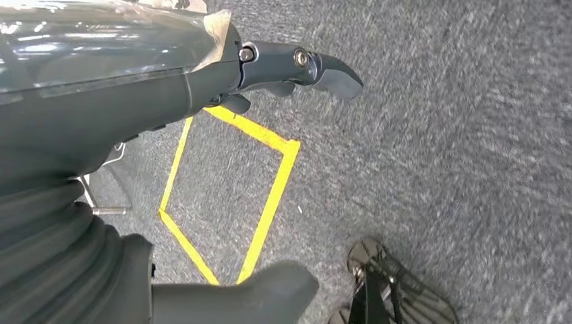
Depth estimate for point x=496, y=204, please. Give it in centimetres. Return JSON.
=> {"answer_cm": 46.7}
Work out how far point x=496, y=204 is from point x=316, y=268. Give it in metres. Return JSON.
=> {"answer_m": 0.382}
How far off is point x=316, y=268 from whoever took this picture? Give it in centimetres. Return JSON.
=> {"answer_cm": 67.1}
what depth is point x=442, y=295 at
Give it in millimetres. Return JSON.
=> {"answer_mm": 508}
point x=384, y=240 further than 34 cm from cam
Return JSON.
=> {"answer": true}
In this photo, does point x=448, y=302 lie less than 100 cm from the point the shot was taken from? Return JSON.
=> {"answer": true}
